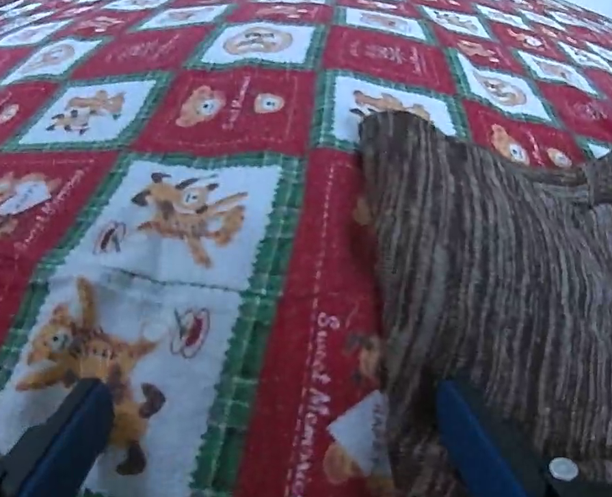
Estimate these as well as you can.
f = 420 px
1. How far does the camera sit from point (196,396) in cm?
Roughly 11 centimeters
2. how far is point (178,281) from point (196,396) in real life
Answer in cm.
Roughly 4 centimeters
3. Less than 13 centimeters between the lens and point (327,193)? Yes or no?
No
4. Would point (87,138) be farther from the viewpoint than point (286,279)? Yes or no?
Yes
